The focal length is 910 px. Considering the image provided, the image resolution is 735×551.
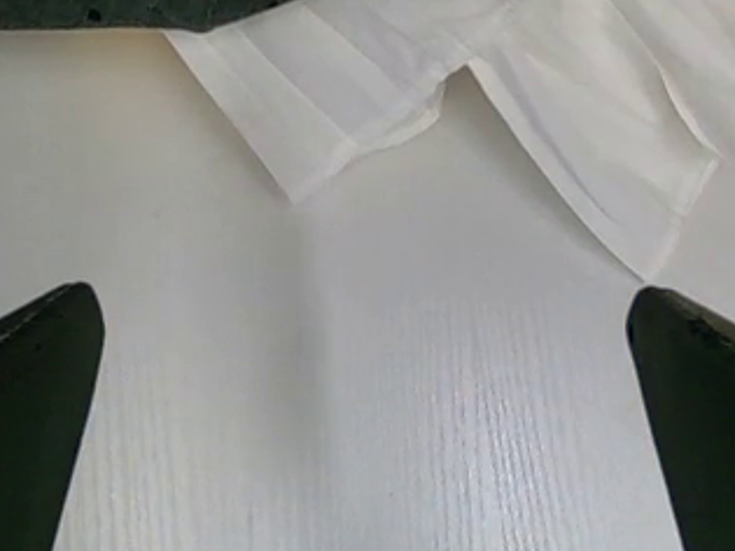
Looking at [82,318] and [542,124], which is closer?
[82,318]

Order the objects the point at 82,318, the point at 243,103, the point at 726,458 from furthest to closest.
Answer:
the point at 243,103 → the point at 82,318 → the point at 726,458

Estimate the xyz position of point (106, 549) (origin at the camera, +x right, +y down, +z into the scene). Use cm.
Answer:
(-9.5, 9.9, 34.4)

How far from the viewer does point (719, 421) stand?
0.12m

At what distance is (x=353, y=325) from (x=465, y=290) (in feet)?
0.15

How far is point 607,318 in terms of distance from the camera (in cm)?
36.7

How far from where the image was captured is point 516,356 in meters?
0.36

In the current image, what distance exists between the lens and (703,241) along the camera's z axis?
1.225 ft

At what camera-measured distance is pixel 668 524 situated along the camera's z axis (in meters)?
0.36

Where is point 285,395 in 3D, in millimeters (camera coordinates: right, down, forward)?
(-31, 45, 354)

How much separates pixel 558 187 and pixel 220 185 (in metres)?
0.13

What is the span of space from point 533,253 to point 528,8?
0.338 ft

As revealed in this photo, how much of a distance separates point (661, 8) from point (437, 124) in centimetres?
9.9

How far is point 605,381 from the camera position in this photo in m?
0.36

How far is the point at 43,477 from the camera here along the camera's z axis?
4.97 inches

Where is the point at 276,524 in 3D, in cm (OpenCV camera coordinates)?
(-3.4, 9.2, 34.9)

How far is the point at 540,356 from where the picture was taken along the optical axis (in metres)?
0.36

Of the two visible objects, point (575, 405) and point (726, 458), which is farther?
point (575, 405)

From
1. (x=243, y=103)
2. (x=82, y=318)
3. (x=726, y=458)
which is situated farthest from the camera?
(x=243, y=103)

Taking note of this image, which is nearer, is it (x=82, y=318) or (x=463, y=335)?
(x=82, y=318)

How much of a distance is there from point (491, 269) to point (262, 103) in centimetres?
11.2

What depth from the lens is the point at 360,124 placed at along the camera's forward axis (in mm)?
336
